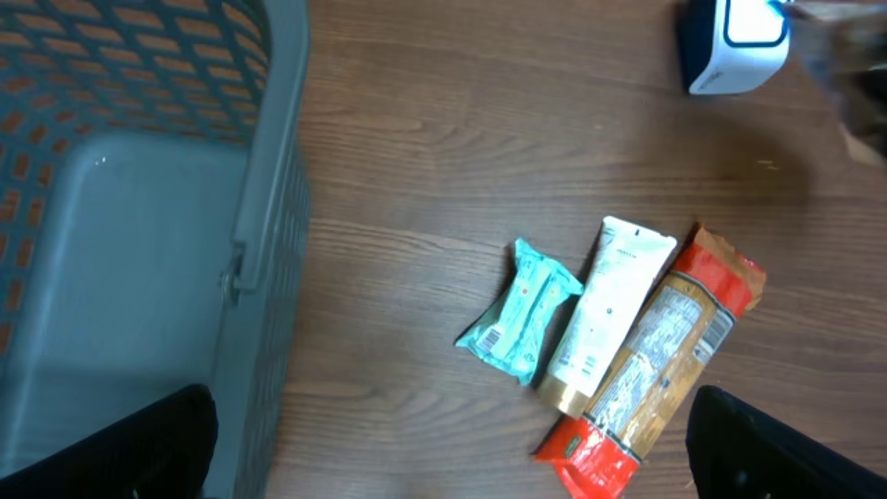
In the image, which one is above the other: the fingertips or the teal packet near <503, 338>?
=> The teal packet near <503, 338> appears above the fingertips in the image.
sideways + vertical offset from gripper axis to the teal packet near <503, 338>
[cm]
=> You'd move 5.7 cm right and 20.0 cm down.
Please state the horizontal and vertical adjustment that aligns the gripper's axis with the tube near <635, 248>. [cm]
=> Shift 19.5 cm right and 13.0 cm down.
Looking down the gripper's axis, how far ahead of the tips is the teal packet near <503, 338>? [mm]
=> 289 mm forward.
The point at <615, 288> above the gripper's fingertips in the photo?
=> Yes.
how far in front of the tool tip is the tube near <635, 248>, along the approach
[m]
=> Roughly 0.347 m ahead of the tips.
